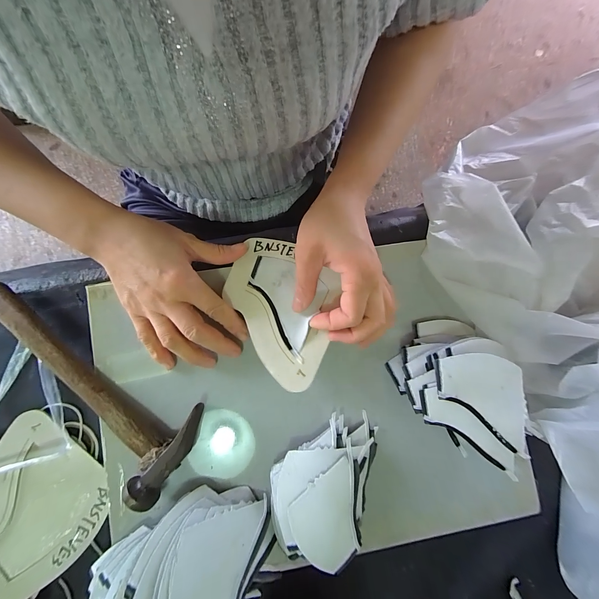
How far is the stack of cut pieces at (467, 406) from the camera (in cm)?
25.0
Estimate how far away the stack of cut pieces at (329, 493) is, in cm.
24.5
